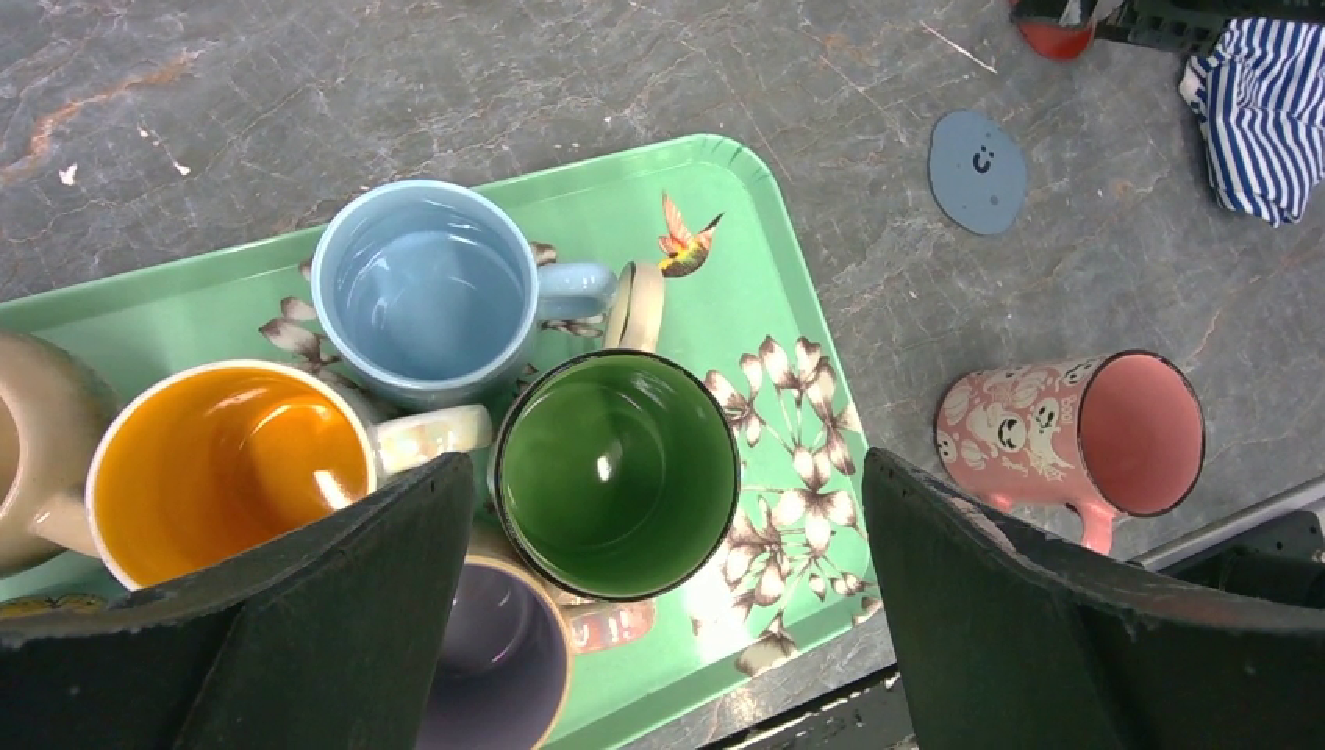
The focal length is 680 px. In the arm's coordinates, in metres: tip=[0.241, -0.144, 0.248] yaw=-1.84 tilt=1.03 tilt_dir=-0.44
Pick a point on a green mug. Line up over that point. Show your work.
Green mug: pixel (617, 471)
Spot straight below the gripper: (559, 460)
Error right in the picture ≈ 0.033 m
Error up in the picture ≈ -0.006 m
Picture right, in the arm's axes = (cos(yaw), sin(yaw)) = (cos(-1.84), sin(-1.84)) = (-0.266, -0.964)
Picture up, in the arm's axes = (-sin(yaw), cos(yaw)) = (0.964, -0.266)
Move = error right · picture right + error up · picture up = 0.033 · (-0.266, -0.964) + (-0.006) · (0.964, -0.266) = (-0.015, -0.030) m
Target = tip + move = (0.241, -0.144) + (-0.015, -0.030) = (0.226, -0.174) m
Length of the move = √((-0.015)² + (-0.030)²) = 0.034 m
Lined up to begin with (within 0.02 m)? 0.034 ≥ 0.02, so no
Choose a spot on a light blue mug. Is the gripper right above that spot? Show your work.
Light blue mug: pixel (417, 288)
Spot straight below the gripper: (559, 460)
Error right in the picture ≈ -0.075 m
Error up in the picture ≈ 0.092 m
Picture right, in the arm's axes = (cos(yaw), sin(yaw)) = (cos(-1.84), sin(-1.84)) = (-0.266, -0.964)
Picture up, in the arm's axes = (-sin(yaw), cos(yaw)) = (0.964, -0.266)
Move = error right · picture right + error up · picture up = -0.075 · (-0.266, -0.964) + 0.092 · (0.964, -0.266) = (0.109, 0.048) m
Target = tip + move = (0.241, -0.144) + (0.109, 0.048) = (0.350, -0.096) m
Length of the move = √(0.109² + 0.048²) = 0.119 m
Lined up (within 0.02 m)? 0.119 ≥ 0.02, so no
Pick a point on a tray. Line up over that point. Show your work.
Tray: pixel (735, 174)
Spot straight below the gripper: (559, 460)
Error right in the picture ≈ 0.106 m
Error up in the picture ≈ 0.176 m
Picture right, in the arm's axes = (cos(yaw), sin(yaw)) = (cos(-1.84), sin(-1.84)) = (-0.266, -0.964)
Picture up, in the arm's axes = (-sin(yaw), cos(yaw)) = (0.964, -0.266)
Move = error right · picture right + error up · picture up = 0.106 · (-0.266, -0.964) + 0.176 · (0.964, -0.266) = (0.141, -0.149) m
Target = tip + move = (0.241, -0.144) + (0.141, -0.149) = (0.382, -0.293) m
Length of the move = √(0.141² + (-0.149)²) = 0.205 m
Lined up to begin with (within 0.02 m)? 0.205 ≥ 0.02, so no
